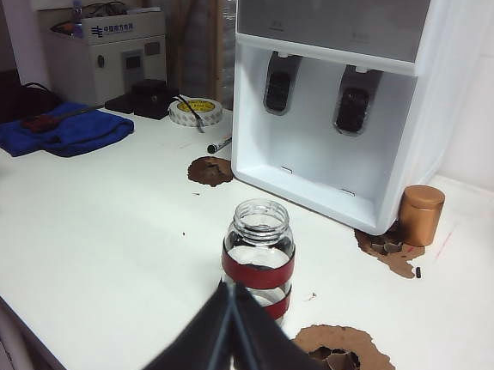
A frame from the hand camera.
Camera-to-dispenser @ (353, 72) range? 446 mm.
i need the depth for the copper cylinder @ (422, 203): 473 mm.
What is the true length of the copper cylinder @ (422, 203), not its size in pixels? 78 mm.
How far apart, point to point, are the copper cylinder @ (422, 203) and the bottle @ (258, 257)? 266 mm.
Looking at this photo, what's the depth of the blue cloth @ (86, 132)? 720 mm.
